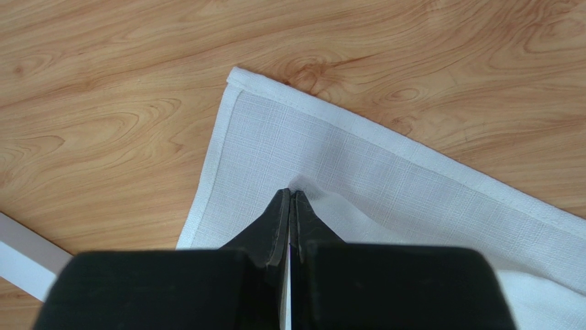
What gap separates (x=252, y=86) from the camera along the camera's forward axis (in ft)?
0.558

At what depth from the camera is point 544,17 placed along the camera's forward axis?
0.452 ft

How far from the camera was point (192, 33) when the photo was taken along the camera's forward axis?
0.171 metres

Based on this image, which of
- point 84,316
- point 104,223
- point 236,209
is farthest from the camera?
point 104,223

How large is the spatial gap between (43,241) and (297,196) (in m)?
0.209

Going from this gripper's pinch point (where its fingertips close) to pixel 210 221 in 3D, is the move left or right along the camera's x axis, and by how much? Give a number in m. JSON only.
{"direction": "left", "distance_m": 0.050}

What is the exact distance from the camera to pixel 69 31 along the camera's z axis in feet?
0.610

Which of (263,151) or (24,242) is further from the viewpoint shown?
(24,242)

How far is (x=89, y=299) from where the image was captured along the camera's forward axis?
31 millimetres

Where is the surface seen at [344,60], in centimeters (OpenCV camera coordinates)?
(2.9, -5.6, 15.8)

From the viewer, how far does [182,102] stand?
0.180 metres

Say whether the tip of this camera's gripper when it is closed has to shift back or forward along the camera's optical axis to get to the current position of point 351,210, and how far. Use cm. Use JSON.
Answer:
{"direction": "forward", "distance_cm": 2.2}

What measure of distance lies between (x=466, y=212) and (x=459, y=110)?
0.055 metres

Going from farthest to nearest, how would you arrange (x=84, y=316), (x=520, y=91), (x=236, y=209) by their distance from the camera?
(x=236, y=209), (x=520, y=91), (x=84, y=316)

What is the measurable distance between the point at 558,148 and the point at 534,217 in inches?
1.47

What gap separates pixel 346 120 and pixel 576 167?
4.59 inches

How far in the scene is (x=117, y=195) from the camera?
20.2cm

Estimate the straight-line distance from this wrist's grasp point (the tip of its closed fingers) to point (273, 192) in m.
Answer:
0.031

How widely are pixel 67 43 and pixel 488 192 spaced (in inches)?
10.53

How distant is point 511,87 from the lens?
0.146 metres

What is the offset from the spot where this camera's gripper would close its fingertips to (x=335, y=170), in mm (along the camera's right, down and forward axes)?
(27, -14, 20)

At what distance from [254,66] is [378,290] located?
15.6 centimetres

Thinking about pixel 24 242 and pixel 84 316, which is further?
pixel 24 242

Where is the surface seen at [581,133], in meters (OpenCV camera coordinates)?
(0.144, -0.015, 0.144)

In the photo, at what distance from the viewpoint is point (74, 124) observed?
19.8 centimetres

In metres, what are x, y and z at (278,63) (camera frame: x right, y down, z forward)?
(-0.006, -0.056, 0.165)

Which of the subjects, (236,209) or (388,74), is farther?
(236,209)
